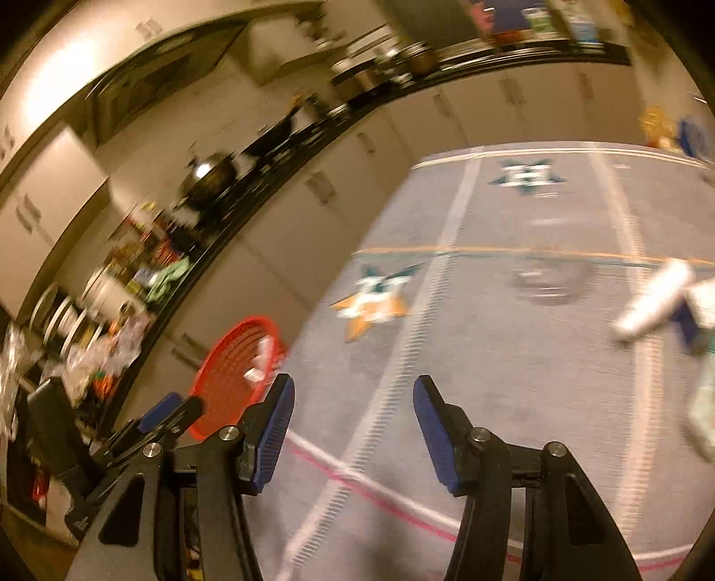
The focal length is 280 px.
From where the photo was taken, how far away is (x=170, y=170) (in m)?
0.998

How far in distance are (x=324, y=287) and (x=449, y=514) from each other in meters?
1.025

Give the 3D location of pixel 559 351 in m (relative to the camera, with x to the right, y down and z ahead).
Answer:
(0.151, 0.031, 0.156)

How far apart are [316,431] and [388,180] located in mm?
1374

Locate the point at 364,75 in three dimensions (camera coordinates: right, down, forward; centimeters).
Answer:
(6.8, -127.6, 109.2)

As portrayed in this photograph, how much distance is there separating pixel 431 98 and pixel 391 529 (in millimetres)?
1600

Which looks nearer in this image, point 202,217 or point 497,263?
point 497,263

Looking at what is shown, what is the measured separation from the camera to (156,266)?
0.855 meters

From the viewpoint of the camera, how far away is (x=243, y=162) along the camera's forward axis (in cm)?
126.2

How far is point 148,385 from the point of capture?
25.22 inches

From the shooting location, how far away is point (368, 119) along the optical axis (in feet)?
3.865

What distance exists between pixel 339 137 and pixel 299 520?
4.282 ft

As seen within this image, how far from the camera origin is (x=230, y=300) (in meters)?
0.832

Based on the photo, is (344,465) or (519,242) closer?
(344,465)

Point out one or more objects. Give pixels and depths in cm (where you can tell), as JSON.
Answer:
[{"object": "pale wrapper", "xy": [706, 402]}, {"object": "grey tablecloth", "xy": [514, 358], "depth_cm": 17.5}]

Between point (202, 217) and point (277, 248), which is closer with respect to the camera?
point (277, 248)

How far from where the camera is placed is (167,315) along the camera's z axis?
2.232 ft

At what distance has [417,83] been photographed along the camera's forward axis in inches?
41.45
